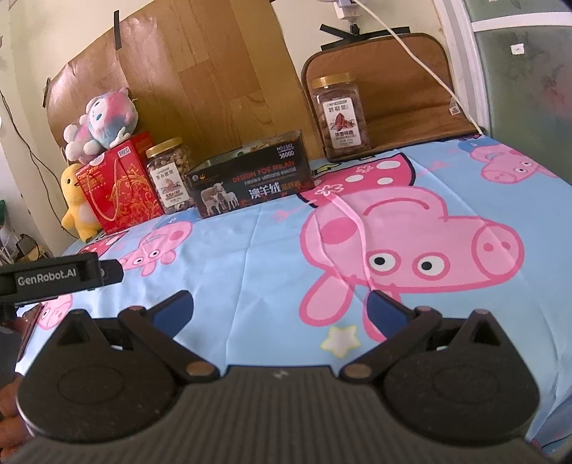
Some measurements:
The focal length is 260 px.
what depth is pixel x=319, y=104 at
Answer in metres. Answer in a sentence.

From where the picture was taken, pixel x=319, y=104 is about 0.468 metres away.

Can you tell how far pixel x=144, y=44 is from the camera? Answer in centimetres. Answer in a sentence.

From the lens, pixel x=144, y=44 is about 48.0 centimetres away.

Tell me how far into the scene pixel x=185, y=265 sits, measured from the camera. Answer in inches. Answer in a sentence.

Pixel x=185, y=265 appears at a camera distance of 12.5 inches.

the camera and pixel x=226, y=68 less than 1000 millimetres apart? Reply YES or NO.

YES

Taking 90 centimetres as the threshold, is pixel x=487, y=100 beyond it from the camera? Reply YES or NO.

NO

